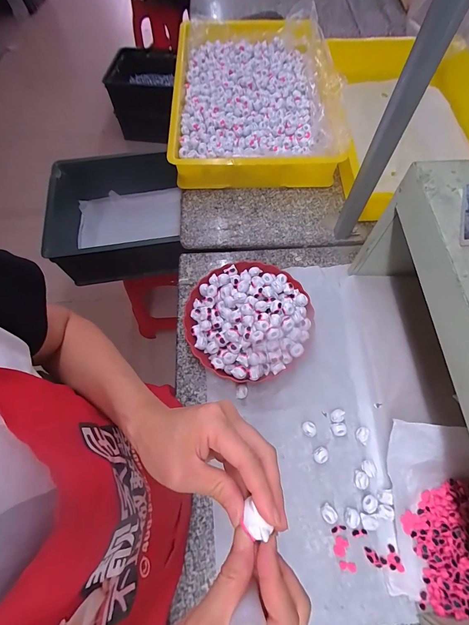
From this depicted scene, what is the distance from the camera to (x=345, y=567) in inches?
18.26

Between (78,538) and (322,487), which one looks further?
(322,487)

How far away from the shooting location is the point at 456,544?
449 mm

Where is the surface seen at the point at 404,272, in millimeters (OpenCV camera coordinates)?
(358, -85, 638)

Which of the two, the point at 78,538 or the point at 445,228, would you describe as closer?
the point at 78,538

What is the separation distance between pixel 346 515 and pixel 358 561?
0.201 feet

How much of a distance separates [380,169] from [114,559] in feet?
2.072

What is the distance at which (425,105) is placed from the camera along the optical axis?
0.805 metres

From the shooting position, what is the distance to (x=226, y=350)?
556 mm

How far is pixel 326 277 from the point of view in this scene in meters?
0.669

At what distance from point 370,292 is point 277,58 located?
2.580ft

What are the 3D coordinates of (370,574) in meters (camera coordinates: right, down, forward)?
(0.204, 0.391, 0.459)

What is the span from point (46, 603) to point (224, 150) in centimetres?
78.4

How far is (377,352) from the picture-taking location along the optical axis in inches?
23.45

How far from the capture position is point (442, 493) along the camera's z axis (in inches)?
18.88

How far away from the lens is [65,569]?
16.7 centimetres

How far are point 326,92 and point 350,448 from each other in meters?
0.820

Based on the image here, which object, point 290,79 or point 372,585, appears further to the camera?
point 290,79

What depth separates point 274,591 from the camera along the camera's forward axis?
186mm

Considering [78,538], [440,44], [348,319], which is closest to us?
[78,538]

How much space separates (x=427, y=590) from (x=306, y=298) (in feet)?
1.548

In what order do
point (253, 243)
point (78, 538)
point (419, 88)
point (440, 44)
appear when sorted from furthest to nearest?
point (253, 243) → point (419, 88) → point (440, 44) → point (78, 538)

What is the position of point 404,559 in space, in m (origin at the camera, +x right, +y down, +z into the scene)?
(0.256, 0.370, 0.460)
